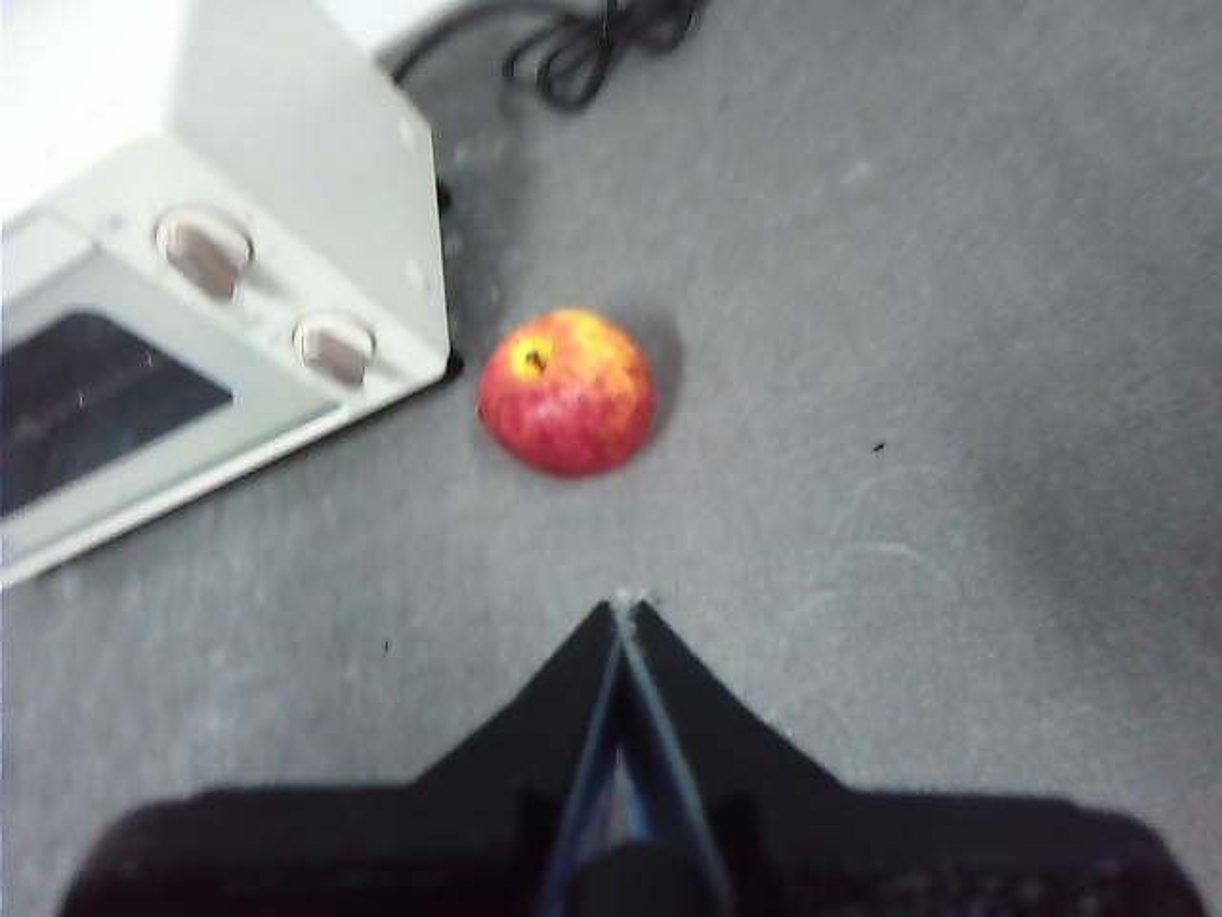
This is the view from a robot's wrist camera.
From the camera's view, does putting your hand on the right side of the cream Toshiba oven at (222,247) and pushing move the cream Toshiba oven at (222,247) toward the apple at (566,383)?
no

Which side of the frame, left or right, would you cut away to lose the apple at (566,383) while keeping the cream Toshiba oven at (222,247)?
right

